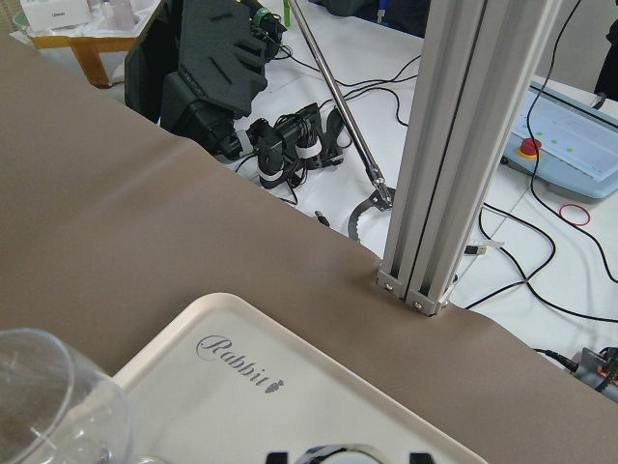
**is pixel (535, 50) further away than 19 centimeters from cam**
Yes

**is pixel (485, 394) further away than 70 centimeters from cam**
No

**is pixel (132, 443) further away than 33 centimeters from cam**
No

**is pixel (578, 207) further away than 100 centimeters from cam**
No

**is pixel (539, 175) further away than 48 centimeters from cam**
Yes

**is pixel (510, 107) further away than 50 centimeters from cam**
No

